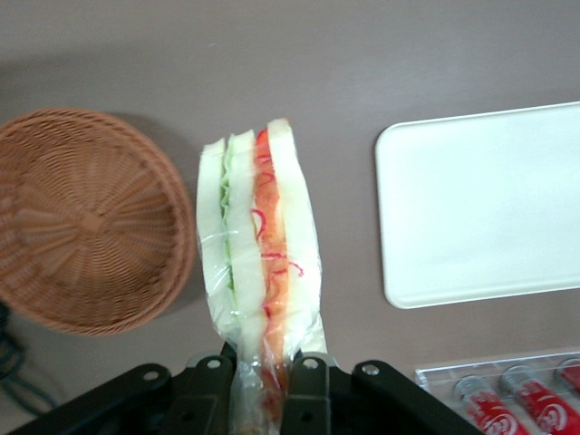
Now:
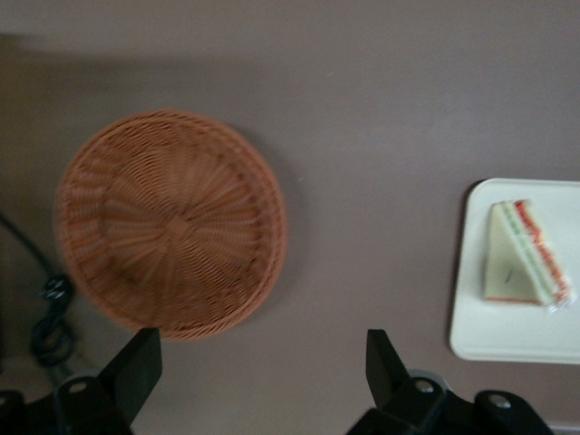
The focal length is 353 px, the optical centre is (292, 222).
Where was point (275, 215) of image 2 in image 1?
[176, 196]
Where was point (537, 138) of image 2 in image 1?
[437, 75]
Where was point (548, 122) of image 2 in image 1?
[445, 57]
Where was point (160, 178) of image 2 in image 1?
[65, 179]
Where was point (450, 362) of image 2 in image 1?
[390, 314]
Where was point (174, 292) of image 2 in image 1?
[105, 288]
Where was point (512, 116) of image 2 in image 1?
[407, 56]
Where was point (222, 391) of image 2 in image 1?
hidden
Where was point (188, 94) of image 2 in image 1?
[75, 89]
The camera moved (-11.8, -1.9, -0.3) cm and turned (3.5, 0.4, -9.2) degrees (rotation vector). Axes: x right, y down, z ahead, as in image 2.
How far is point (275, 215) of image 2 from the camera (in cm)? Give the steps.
Match in image 1: (176, 196)
Lens distortion: small
Without the rotation = (176, 196) rotated by (-3.5, -0.4, 9.2) degrees = (178, 199)
Disparity in x = 178 − 275 = -97 px
Pixels from centre = 178 − 292 = -114 px
Depth = (focal length × move right − pixels from centre × move ahead) / disparity = (353 × (-11.8) − (-114) × (-0.3)) / (-97) = (-4165.4 − 34.2) / (-97) = -4199.6 / (-97) = 43.3 cm
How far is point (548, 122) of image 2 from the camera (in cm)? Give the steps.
Match in image 1: (445, 57)
Lens distortion: small
Without the rotation = (445, 57) rotated by (-3.5, -0.4, 9.2) degrees = (461, 108)
Disparity in x = 461 − 548 = -87 px
Pixels from centre = 461 − 292 = 169 px
Depth = (focal length × move right − pixels from centre × move ahead) / disparity = (353 × (-11.8) − 169 × (-0.3)) / (-87) = (-4165.4 − (-50.7)) / (-87) = -4114.7 / (-87) = 47.3 cm
